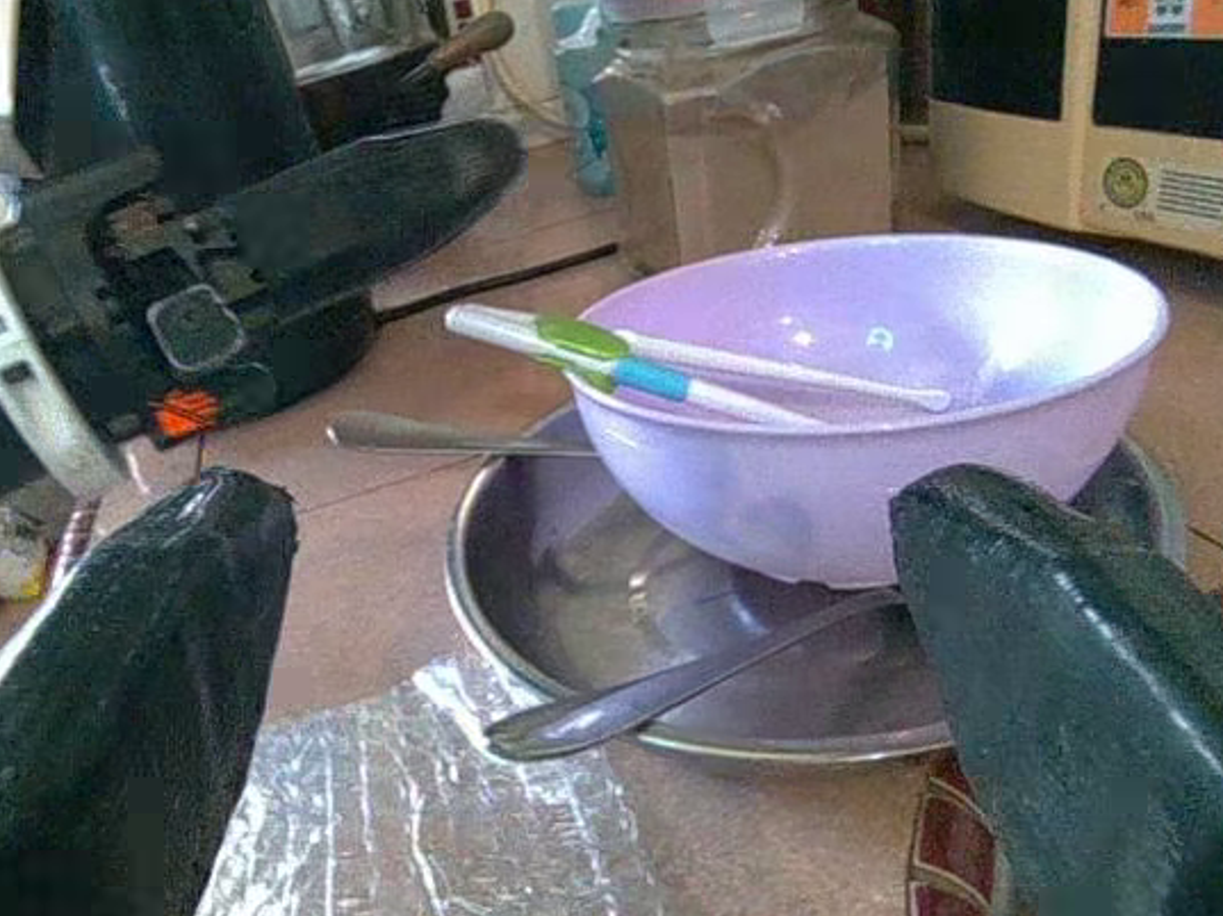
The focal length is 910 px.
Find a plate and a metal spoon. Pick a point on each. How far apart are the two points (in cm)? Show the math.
Plate: pixel (570, 586), depth ≈ 27.7 cm
Metal spoon: pixel (370, 431), depth ≈ 28.8 cm
Offset across the image ≈ 7.9 cm
Depth offset = 28.8 - 27.7 = 1.1 cm
Straight-line distance = sqrt(offset across the image^2 + depth offset^2) = sqrt(7.9^2 + 1.1^2) = 8.0 cm
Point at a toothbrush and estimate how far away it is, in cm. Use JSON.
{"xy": [581, 347], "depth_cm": 22.7}
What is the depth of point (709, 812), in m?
0.201
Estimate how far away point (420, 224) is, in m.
0.203
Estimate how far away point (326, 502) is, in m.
0.363
